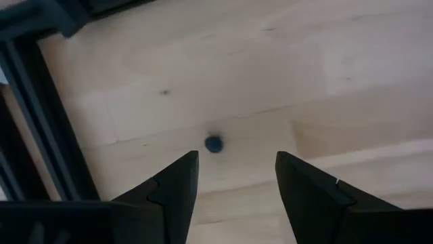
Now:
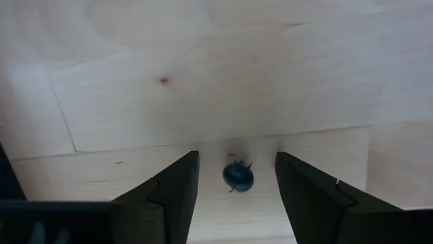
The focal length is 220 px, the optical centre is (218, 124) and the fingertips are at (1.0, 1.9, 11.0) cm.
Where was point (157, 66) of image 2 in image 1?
[161, 85]
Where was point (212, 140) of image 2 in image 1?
[196, 124]
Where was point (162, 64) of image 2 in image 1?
[163, 84]
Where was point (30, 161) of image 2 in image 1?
[92, 150]
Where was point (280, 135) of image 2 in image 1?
[236, 117]
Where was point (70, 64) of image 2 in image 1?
[113, 90]
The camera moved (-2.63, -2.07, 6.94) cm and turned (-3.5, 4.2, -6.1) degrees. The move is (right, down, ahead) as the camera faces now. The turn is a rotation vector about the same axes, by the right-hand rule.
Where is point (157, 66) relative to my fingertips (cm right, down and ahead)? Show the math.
Match in image 1: (161, 85)
Lens distortion: small
Corrected for the turn = (161, 85) rotated by (3.5, -4.2, 6.1) degrees = (148, 63)
Disparity in x = 148 - 157 = -9 px, too small to triangulate
Depth by eye ≈ 9.7 cm
Right of the camera = (x - centre x) * depth / focal length = (157 - 218) * 9.7 / 220 = -2.7 cm
Down from the camera = (y - centre y) * depth / focal length = (66 - 124) * 9.7 / 220 = -2.6 cm
From the fingertips = (right, down, depth) - fingertips = (-2.7, -2.6, 9.7) - (1.0, 1.9, 11.0) = (-3.7, -4.5, -1.3) cm
Between the fingers? no
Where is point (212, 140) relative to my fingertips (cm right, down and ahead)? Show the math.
Match in image 1: (196, 124)
Lens distortion: small
Corrected for the turn = (196, 124) rotated by (3.5, -4.2, 6.1) degrees = (180, 107)
Disparity in y = 107 - 140 = -33 px
Pixels from centre = 107 - 124 = -17 px
Depth = (focal length * move down - pixels from centre * move ahead) / disparity = (220 * (-2.07) - (-17) * 6.94) / (-33) = (-455.4 - (-117.98)) / (-33) = -337.42 / (-33) = 10.2 cm
Right of the camera = (x - centre x) * depth / focal length = (212 - 218) * 10.2 / 220 = -0.3 cm
Down from the camera = (y - centre y) * depth / focal length = (140 - 124) * 10.2 / 220 = 0.7 cm
From the fingertips = (right, down, depth) - fingertips = (-0.3, 0.7, 10.2) - (1.0, 1.9, 11.0) = (-1.3, -1.2, -0.8) cm
Between the fingers? maybe
